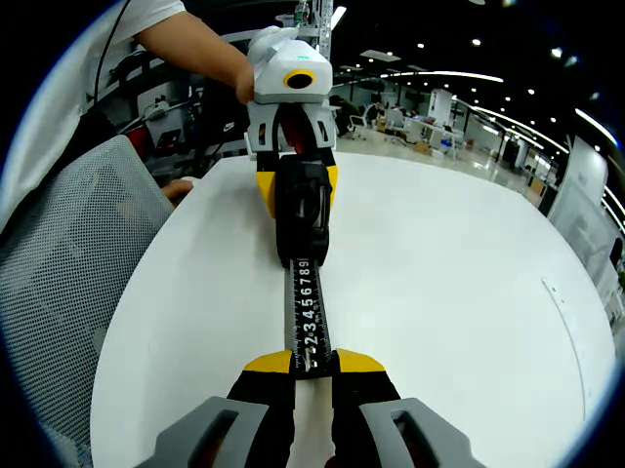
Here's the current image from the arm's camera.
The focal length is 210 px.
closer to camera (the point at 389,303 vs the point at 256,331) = point at 256,331
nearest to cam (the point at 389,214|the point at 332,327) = point at 332,327
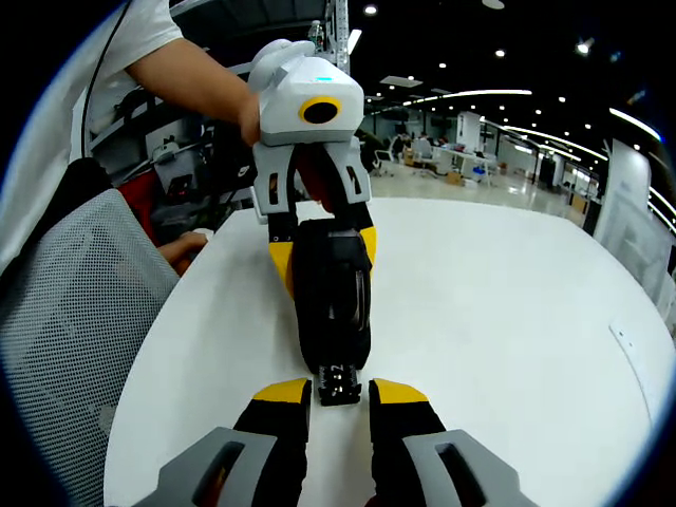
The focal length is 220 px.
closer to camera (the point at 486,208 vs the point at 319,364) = point at 319,364
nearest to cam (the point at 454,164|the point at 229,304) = point at 229,304
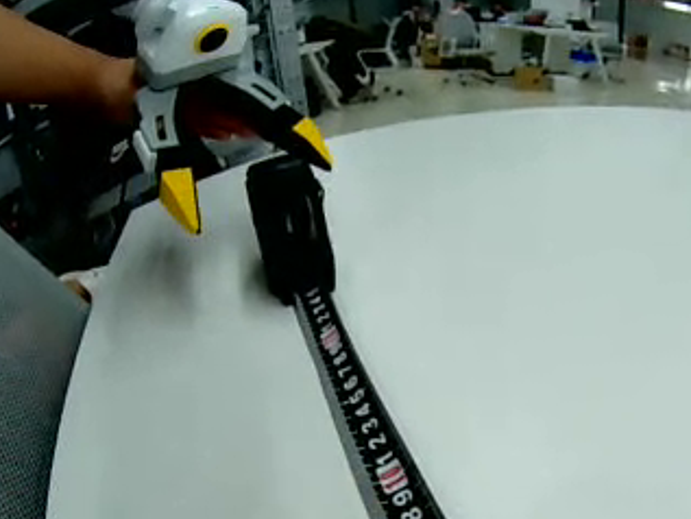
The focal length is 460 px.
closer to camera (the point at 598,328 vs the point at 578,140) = point at 598,328
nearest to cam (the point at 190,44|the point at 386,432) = point at 386,432
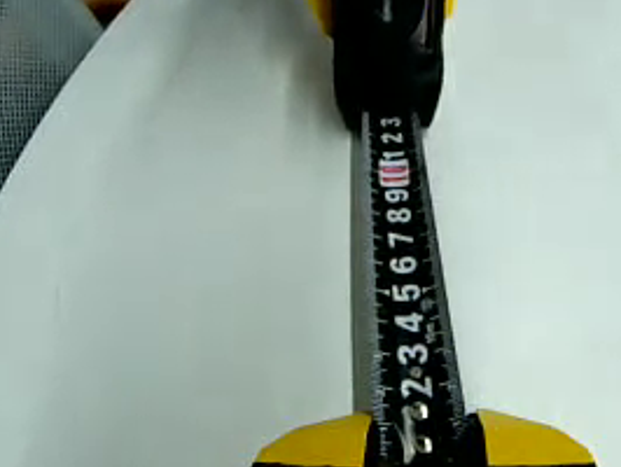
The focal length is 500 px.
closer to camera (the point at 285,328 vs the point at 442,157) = point at 285,328
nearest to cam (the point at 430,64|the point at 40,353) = point at 40,353
